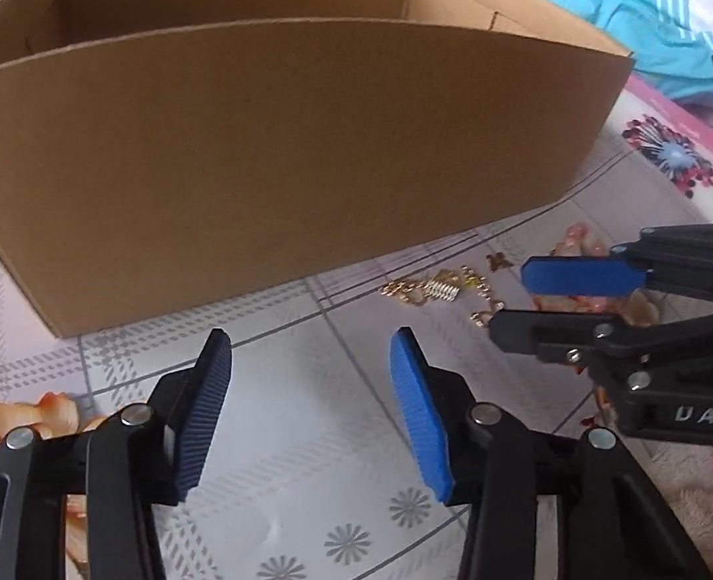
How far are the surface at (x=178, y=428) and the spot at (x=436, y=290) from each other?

Roughly 13.5 cm.

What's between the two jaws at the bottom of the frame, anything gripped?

Nothing, the jaws are open and empty

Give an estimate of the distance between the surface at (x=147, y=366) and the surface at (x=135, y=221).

The distance is about 6.1 cm.

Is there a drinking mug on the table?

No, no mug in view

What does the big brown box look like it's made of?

It looks like plain brown cardboard.

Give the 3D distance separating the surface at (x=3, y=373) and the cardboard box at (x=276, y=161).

Just about 13.8 cm.

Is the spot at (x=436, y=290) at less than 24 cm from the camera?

Yes.

